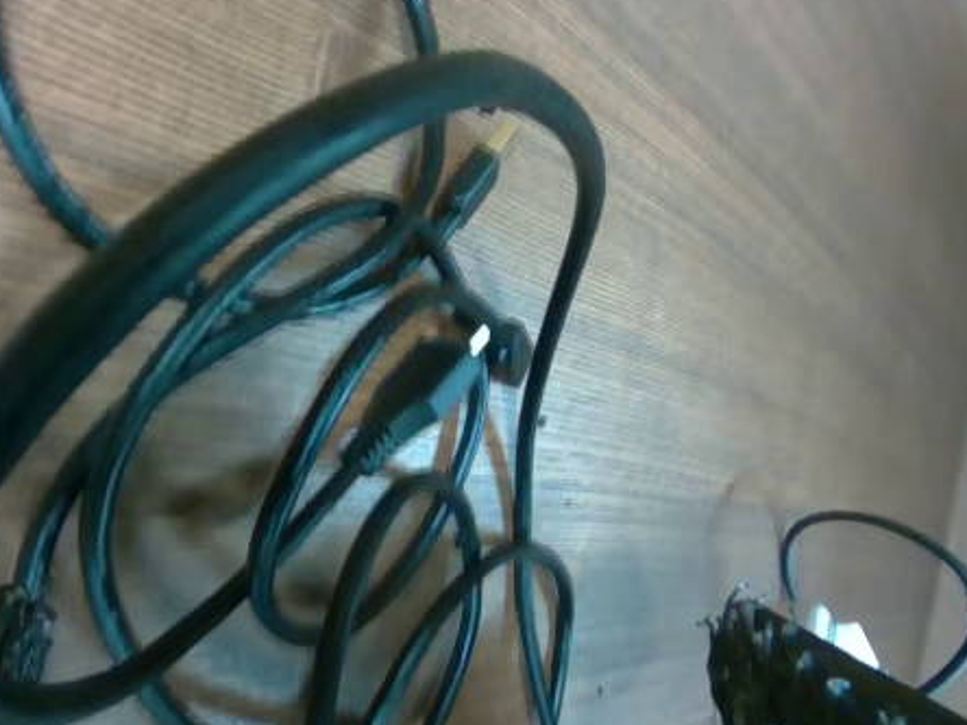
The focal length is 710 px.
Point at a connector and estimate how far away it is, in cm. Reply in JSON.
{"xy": [441, 369], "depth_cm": 18.7}
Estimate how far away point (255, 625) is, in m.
0.172
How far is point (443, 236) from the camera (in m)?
0.194
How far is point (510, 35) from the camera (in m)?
0.207
